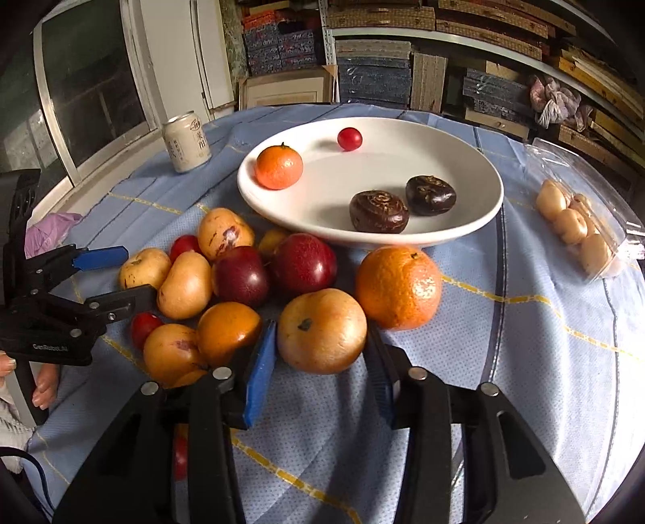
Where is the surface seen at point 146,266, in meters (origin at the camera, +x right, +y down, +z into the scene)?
(-0.123, 0.001, 0.146)

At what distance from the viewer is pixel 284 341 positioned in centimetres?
11.2

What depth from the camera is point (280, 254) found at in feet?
0.450

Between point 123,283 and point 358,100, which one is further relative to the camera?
point 358,100

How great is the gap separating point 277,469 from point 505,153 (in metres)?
0.499

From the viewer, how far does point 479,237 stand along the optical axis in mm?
174

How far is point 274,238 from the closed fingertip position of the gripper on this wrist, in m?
0.072

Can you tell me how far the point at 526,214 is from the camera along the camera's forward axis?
0.192 m

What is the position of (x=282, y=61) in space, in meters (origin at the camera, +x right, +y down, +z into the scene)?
(-0.224, -1.263, 1.131)

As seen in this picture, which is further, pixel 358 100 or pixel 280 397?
pixel 358 100

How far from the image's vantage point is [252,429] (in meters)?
0.106

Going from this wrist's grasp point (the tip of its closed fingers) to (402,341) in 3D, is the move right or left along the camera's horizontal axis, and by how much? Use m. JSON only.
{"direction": "right", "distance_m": 0.046}

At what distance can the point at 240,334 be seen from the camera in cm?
10.8

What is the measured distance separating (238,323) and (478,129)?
22.49 inches

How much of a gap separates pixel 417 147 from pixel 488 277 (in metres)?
0.199

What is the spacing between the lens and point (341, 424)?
10.4cm

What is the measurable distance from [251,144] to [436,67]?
1126 millimetres

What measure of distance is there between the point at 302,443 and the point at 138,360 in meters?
0.125

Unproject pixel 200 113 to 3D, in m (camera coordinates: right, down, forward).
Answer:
(-0.714, -0.921, 1.169)

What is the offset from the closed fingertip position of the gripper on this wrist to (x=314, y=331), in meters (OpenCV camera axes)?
(-0.003, -0.008, -0.024)

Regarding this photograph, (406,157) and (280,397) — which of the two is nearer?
(280,397)

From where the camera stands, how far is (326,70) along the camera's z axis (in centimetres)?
99.5

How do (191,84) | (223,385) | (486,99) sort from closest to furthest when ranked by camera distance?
(223,385), (486,99), (191,84)

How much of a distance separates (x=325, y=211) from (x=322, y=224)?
18 mm

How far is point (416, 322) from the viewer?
0.114m

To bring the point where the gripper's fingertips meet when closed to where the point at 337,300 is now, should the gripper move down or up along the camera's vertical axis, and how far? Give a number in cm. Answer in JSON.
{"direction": "up", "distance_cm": 2.0}

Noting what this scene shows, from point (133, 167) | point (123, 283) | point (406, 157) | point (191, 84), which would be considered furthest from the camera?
point (191, 84)
